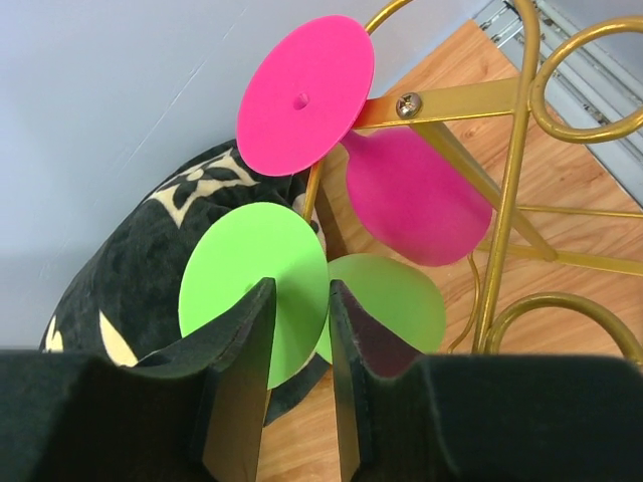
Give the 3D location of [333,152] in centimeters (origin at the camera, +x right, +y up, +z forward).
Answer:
(2.3, 13.9, 63.1)

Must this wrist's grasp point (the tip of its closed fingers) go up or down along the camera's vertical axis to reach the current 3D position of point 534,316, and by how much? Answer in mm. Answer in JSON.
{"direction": "down", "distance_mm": 60}

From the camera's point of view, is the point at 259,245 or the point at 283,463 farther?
the point at 283,463

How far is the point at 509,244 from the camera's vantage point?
419 millimetres

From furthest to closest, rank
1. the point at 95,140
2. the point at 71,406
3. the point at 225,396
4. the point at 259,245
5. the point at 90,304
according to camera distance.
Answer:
the point at 95,140, the point at 90,304, the point at 259,245, the point at 225,396, the point at 71,406

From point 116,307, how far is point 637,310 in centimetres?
52.9

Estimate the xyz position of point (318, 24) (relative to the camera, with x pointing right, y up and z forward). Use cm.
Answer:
(0.0, 9.1, 16.6)

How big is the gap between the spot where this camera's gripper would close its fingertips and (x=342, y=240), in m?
0.424

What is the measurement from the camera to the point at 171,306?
1.354ft

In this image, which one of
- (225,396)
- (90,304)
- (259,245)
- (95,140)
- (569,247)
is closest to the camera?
(225,396)

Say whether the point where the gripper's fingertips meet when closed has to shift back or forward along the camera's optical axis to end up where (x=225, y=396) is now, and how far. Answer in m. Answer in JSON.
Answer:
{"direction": "back", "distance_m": 0.080}

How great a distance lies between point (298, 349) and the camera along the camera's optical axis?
0.469 ft

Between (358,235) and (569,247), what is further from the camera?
(358,235)

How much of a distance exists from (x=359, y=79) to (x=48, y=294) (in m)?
0.867

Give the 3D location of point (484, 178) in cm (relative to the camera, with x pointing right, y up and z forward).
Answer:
(8.2, 3.0, 19.3)

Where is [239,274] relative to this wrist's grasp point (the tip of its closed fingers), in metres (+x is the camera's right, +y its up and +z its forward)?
(-0.025, 0.005, 0.009)

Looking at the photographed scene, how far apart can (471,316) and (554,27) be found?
38.0cm

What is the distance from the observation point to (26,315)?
0.821 metres

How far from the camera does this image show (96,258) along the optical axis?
1.719 feet

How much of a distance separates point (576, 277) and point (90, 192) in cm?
65.4

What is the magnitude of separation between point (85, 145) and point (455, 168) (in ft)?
1.741

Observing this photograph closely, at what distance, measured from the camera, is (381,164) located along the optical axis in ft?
0.689

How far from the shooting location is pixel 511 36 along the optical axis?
1.630 feet

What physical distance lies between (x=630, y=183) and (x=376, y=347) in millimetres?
421

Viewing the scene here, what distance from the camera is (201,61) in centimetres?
48.4

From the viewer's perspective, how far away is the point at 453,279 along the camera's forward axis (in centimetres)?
45.7

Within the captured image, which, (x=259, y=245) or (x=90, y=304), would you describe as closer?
(x=259, y=245)
